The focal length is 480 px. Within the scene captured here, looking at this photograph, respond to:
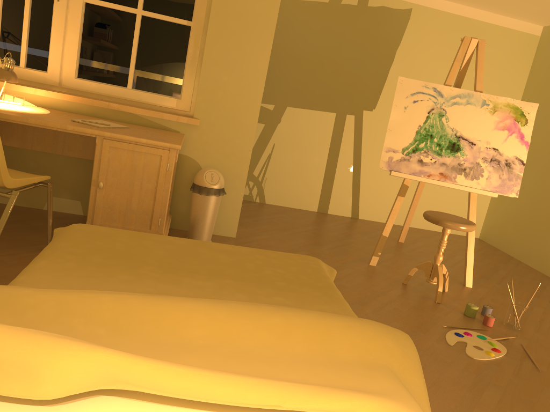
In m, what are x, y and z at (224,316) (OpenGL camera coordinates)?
(-0.14, -0.31, -1.31)

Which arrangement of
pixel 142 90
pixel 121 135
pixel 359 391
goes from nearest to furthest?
pixel 359 391 → pixel 121 135 → pixel 142 90

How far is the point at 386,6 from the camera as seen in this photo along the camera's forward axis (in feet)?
15.7

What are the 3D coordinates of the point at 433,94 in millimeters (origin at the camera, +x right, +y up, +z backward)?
(1201, 848, -3605)

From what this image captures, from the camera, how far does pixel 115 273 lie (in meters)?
1.57

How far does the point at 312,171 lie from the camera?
5.10m

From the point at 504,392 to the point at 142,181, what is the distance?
2175 mm

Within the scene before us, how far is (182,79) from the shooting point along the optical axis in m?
3.49

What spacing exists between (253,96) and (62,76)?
53.2 inches

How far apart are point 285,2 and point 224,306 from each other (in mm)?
4010

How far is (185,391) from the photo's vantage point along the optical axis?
3.32ft

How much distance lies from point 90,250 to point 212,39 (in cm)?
207

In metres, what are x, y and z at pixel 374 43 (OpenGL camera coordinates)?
(1.01, 1.66, -4.86)

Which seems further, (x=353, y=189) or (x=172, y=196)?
(x=353, y=189)

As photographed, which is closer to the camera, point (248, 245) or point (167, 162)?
point (167, 162)

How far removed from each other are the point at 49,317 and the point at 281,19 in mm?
4115

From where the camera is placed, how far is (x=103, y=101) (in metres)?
3.25

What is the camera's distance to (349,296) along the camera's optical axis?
2.95 m

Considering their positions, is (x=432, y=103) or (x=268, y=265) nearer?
(x=268, y=265)

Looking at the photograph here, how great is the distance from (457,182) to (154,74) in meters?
2.38

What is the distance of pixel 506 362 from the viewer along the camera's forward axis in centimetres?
249

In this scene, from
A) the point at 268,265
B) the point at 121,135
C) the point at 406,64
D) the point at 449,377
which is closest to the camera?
the point at 268,265

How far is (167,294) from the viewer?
4.90 feet
